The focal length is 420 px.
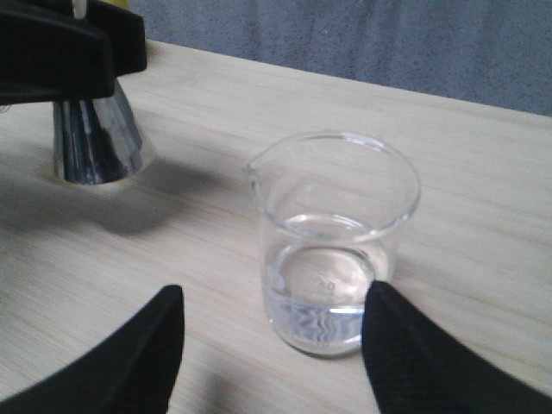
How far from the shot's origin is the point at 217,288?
16.3 cm

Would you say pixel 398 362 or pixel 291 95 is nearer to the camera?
pixel 398 362

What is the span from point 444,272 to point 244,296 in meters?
0.078

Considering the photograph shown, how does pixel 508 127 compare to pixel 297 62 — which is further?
pixel 297 62

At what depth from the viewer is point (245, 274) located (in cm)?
16.8

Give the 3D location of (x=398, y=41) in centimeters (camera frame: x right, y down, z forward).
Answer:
(11.3, -14.8, 40.4)

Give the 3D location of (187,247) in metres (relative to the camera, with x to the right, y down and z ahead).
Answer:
(-0.039, 0.021, 0.181)

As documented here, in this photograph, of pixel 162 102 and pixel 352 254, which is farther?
pixel 162 102

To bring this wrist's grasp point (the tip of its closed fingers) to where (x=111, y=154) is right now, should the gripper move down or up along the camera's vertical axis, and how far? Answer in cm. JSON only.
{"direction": "up", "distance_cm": 4.9}

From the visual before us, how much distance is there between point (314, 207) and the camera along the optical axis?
19.8 centimetres

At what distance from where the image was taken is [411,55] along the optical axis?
380 mm

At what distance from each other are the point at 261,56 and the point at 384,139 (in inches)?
10.55

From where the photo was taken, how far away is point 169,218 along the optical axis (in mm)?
195

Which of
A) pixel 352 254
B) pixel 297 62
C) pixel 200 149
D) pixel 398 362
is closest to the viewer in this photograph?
pixel 398 362

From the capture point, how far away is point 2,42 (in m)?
0.128

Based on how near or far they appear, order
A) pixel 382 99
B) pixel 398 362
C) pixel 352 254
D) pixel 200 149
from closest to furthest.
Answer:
pixel 398 362 < pixel 352 254 < pixel 200 149 < pixel 382 99

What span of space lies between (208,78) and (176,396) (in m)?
0.231

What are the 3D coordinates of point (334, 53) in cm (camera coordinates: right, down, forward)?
(5.6, -14.7, 43.1)

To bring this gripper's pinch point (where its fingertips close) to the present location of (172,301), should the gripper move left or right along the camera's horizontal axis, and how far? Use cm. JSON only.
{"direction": "left", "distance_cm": 2.6}

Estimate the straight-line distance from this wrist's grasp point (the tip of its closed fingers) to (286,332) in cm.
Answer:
3.3

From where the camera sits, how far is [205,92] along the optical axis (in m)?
0.294

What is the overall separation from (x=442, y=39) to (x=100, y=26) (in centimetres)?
34.8

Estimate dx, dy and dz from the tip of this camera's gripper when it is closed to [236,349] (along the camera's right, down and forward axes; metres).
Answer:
(-0.015, 0.019, 0.026)

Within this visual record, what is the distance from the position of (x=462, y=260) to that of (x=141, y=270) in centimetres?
13.0

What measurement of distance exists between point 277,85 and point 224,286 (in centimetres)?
17.6

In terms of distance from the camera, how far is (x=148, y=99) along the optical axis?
28.7 centimetres

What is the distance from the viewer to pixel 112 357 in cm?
7.8
